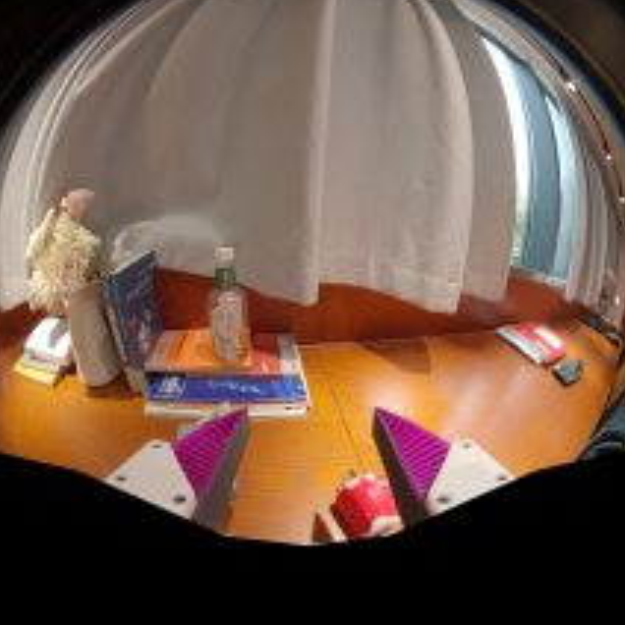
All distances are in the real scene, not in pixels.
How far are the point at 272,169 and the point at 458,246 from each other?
35.2 cm

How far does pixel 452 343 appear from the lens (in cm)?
66.5

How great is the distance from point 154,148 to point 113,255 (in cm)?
23.9

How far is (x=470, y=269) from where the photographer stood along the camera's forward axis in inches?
21.17

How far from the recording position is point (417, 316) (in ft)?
2.159

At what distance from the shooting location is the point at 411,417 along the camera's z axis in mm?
415

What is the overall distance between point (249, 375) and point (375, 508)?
0.323 meters

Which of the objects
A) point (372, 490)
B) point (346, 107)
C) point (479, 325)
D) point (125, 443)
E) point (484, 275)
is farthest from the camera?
point (479, 325)

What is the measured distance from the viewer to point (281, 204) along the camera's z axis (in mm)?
393

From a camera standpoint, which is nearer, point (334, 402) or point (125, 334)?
point (125, 334)

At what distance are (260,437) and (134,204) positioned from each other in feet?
1.757

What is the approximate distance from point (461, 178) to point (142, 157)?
0.629m

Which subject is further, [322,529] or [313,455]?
[313,455]

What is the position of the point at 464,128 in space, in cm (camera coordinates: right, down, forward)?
(28.9, -34.6, 31.9)

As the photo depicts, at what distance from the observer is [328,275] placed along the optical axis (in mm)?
548

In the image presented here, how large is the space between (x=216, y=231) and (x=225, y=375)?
0.286m

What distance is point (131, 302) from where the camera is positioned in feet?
1.183

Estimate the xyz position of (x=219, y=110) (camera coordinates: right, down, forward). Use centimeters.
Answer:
(-19.0, -42.0, 38.2)

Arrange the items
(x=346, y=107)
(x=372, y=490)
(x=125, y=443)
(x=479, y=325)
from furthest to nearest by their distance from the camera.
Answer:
(x=479, y=325), (x=346, y=107), (x=125, y=443), (x=372, y=490)

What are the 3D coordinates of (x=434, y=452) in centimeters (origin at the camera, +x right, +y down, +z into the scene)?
(5.6, 6.3, 9.4)

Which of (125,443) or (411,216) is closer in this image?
(125,443)

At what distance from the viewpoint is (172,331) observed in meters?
0.522

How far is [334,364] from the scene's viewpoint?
1.827 ft
